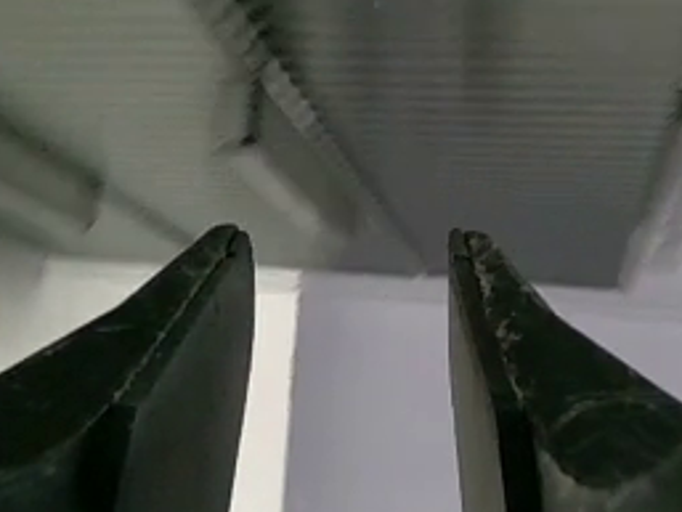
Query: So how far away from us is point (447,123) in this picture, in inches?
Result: Close to 6.0 in.
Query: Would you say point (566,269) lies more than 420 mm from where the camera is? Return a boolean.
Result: False
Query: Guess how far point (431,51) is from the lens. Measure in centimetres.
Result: Depth: 12.8 cm.
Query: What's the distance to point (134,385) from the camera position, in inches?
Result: I'd estimate 3.6 in.
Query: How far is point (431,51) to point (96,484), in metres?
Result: 0.070 m or so.
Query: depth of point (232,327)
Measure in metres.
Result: I'd estimate 0.142 m.
